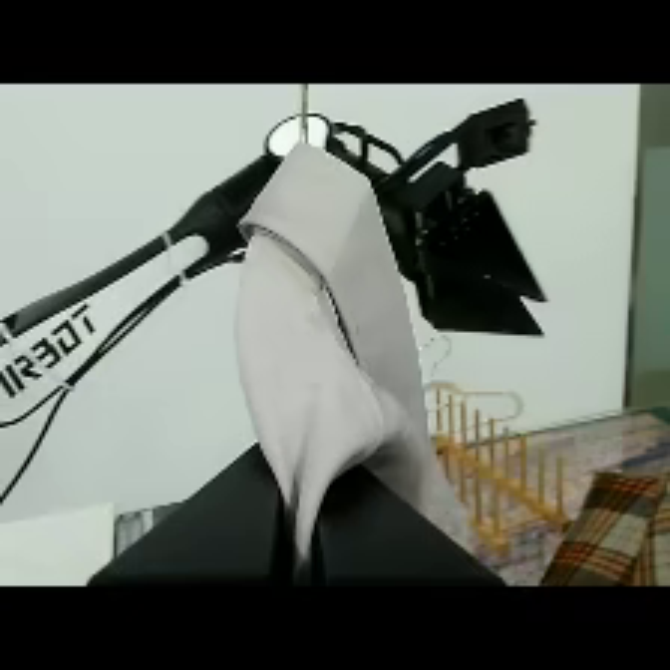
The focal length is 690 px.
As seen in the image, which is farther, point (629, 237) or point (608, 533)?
point (629, 237)

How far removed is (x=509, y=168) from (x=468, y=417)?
417 millimetres

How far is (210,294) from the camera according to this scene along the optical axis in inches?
40.27

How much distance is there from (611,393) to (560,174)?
0.411m

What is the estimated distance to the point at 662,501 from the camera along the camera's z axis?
775 mm

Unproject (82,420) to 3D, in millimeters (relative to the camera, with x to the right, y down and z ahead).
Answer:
(-315, 75, 1037)

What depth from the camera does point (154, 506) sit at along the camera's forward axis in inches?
43.30

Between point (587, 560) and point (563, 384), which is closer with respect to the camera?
point (587, 560)

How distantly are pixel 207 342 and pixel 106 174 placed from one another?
282 millimetres

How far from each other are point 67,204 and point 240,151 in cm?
24.0

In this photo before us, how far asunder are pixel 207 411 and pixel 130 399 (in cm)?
12.0

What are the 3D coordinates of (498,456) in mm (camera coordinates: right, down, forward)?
(346, 142, 1145)

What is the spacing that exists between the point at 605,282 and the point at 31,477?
98.5cm

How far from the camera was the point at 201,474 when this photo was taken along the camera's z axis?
1.102 m

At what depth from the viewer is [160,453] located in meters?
1.077

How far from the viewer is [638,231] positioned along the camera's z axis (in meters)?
1.142

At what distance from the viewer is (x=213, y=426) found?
42.66 inches

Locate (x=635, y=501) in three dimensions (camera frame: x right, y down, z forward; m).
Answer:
(0.402, 0.152, 0.802)

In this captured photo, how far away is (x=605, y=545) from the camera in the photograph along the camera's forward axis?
77.3cm

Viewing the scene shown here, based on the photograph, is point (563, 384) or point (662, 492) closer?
point (662, 492)

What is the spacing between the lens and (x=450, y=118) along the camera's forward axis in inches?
38.37
